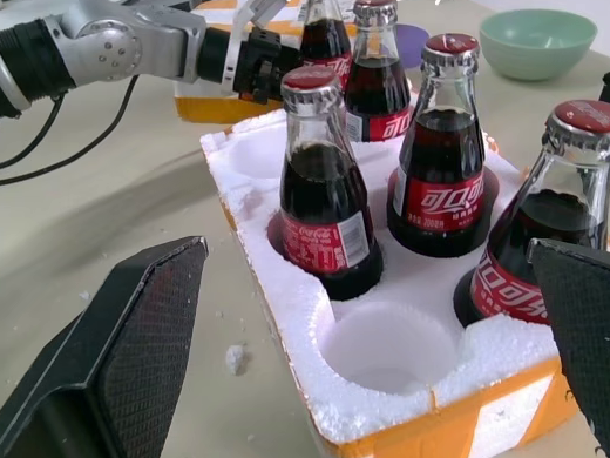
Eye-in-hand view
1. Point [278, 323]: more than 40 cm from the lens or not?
Nope.
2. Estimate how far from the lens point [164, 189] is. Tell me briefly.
From where the picture was taken, point [164, 189] is about 0.480 m away.
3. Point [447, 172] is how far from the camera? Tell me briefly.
Point [447, 172] has a depth from the camera of 0.259 m.
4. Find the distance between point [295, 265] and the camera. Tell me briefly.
Seen from the camera, point [295, 265] lies at a depth of 0.252 m.
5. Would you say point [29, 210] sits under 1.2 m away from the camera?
Yep.
